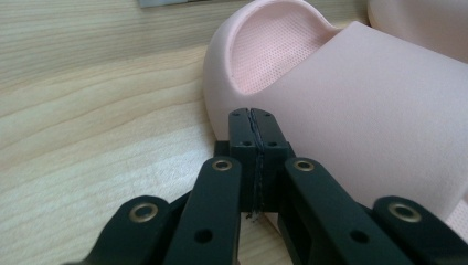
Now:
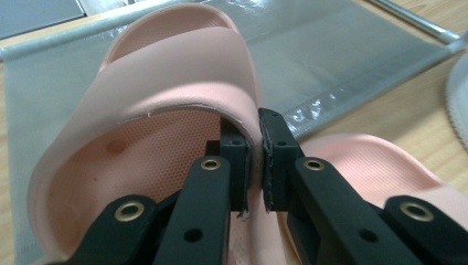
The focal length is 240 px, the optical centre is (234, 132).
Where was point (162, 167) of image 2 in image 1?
out of view
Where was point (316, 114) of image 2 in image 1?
out of view
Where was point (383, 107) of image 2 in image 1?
out of view
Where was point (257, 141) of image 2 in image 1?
moved
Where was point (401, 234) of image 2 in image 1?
on the gripper
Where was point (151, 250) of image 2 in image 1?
on the gripper
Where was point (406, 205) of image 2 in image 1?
on the gripper
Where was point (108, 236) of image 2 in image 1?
on the gripper
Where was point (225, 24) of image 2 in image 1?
out of view
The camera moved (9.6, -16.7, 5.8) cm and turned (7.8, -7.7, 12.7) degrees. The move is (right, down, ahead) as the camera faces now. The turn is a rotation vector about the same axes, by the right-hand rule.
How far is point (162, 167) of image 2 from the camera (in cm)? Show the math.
Same point in image 1: out of view, so can't triangulate
Depth ≈ 13.7 cm
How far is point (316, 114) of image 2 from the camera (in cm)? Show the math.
Same point in image 1: out of view, so can't triangulate
Depth ≈ 21.7 cm
